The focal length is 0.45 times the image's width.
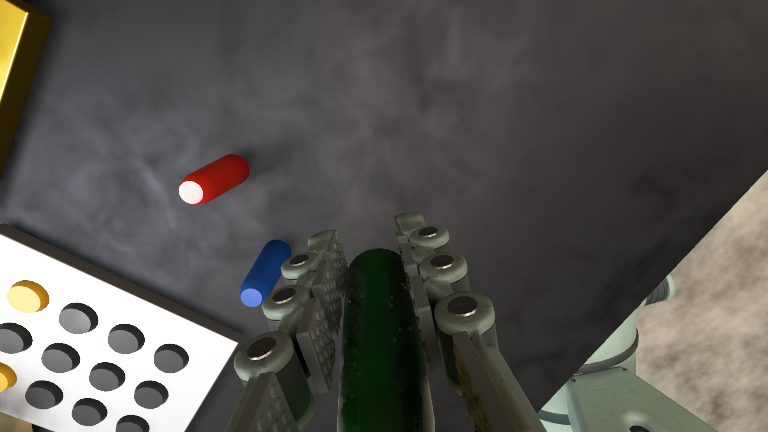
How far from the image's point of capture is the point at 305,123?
14.01 inches

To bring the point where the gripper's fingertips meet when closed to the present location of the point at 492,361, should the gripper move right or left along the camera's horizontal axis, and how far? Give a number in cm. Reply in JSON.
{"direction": "right", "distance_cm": 2.8}

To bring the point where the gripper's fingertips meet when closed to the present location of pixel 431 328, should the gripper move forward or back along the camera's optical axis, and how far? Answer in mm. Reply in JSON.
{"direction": "back", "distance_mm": 51}

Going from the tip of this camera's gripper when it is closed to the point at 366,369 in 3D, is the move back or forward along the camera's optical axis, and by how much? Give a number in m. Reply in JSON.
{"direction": "back", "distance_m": 0.050}

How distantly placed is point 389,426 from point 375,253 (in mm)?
86

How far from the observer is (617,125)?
371 millimetres

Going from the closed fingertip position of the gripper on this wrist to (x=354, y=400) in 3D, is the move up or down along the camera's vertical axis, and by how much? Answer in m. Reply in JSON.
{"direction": "down", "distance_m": 0.027}

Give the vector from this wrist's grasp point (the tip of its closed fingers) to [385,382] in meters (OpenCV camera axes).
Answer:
(0.006, 0.023, -0.055)

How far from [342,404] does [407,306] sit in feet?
0.14

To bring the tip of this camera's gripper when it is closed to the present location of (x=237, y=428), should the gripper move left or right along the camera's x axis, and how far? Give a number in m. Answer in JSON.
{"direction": "left", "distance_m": 0.024}

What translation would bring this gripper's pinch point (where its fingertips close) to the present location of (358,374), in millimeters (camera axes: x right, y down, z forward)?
(-1, 24, -50)

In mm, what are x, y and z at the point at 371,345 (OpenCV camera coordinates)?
(-4, 39, 107)

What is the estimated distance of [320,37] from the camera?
0.33 m

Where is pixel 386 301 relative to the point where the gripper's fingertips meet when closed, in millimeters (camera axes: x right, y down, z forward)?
(7, 11, -21)

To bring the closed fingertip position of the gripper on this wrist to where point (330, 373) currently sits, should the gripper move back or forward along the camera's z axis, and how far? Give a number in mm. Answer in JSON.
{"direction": "back", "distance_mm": 40}

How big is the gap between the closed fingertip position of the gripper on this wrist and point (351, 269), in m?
0.02

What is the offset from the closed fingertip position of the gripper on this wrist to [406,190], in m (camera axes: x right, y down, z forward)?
(0.030, -0.047, 0.234)

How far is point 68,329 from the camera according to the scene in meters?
0.39

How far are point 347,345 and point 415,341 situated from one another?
0.86 inches

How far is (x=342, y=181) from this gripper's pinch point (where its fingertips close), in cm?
23.8
